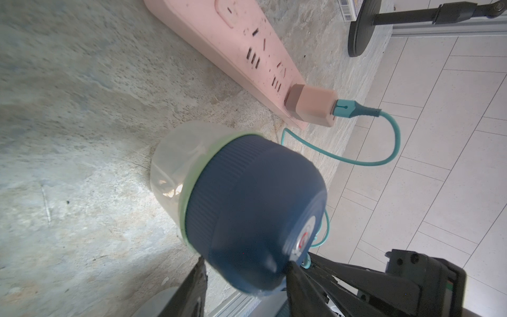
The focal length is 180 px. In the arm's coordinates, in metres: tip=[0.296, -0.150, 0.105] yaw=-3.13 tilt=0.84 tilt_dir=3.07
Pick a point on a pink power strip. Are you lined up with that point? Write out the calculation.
Pink power strip: pixel (246, 46)
Where the gripper would land if lowered straight down: (246, 266)
Error right in the image ≈ 0.072 m
Error up in the image ≈ 0.097 m
Image right, in the arm's axes = (cos(yaw), sin(yaw)) = (cos(-3.13), sin(-3.13)) = (-1.000, -0.012)
Image up, in the arm's axes = (-sin(yaw), cos(yaw)) = (0.012, -1.000)
Move = error right × image right + error up × image up = 0.072 × (-1.000, -0.012) + 0.097 × (0.012, -1.000) = (-0.071, -0.098) m
Target = tip + move = (0.296, -0.150) + (-0.071, -0.098) = (0.225, -0.248) m
Length of the move = √((-0.071)² + (-0.098)²) = 0.121 m
Lined up (within 0.02 m)? 0.121 ≥ 0.02, so no
